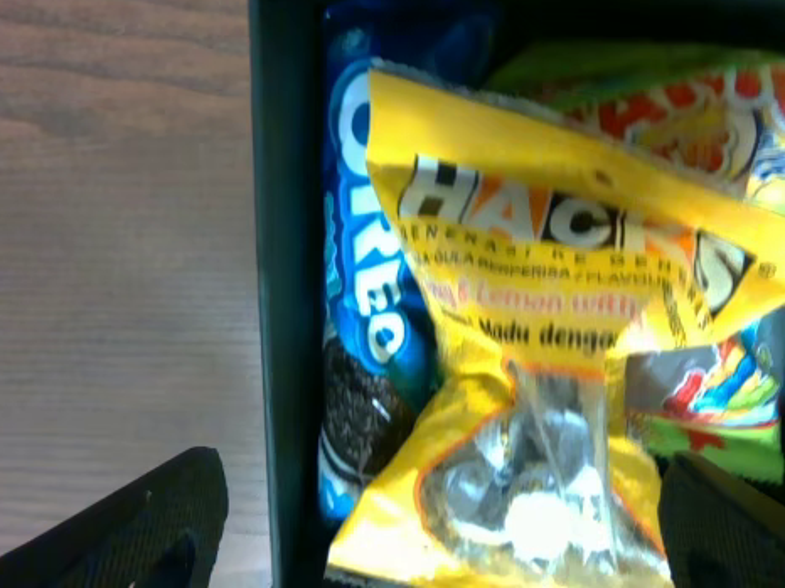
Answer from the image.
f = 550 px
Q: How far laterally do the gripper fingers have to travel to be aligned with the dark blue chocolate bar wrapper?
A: From here, 3 millimetres left.
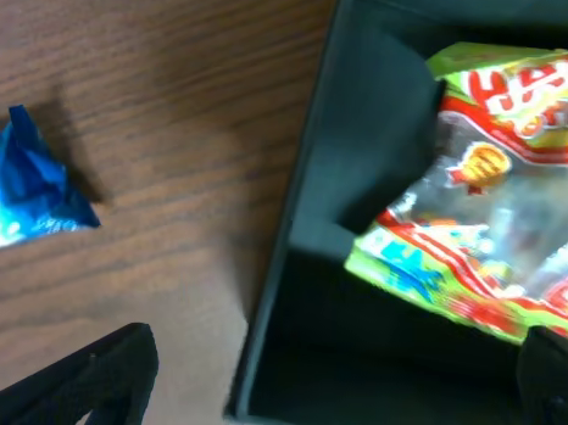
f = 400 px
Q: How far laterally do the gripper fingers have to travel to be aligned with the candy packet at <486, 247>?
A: From here, 72 millimetres right.
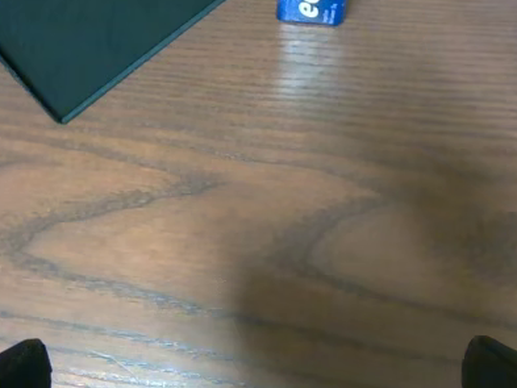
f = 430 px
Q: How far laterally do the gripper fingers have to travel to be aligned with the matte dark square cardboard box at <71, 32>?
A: From here, 87 millimetres left.
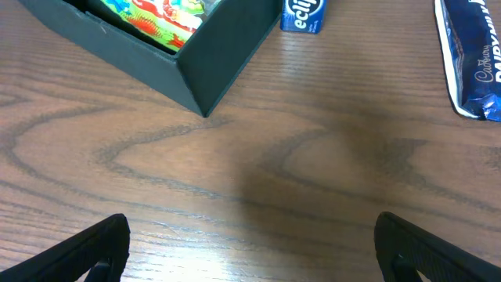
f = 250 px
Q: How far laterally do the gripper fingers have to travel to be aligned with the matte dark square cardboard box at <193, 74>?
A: From here, 38 millimetres left.
